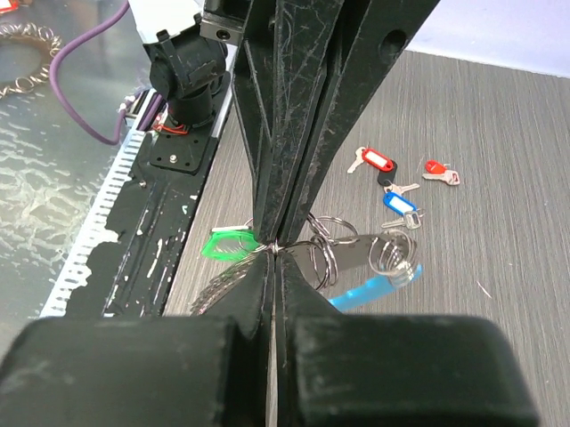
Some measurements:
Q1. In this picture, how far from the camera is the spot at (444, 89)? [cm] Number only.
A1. 58.6

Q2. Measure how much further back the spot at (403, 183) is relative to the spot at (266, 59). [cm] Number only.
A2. 35.7

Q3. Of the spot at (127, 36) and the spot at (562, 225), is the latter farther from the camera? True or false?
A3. False.

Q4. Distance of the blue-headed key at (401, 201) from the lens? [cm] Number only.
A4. 47.3

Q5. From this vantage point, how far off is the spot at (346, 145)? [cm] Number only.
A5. 51.9

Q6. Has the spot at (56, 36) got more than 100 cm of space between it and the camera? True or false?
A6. False.

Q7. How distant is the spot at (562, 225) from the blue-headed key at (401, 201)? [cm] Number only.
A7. 22.8

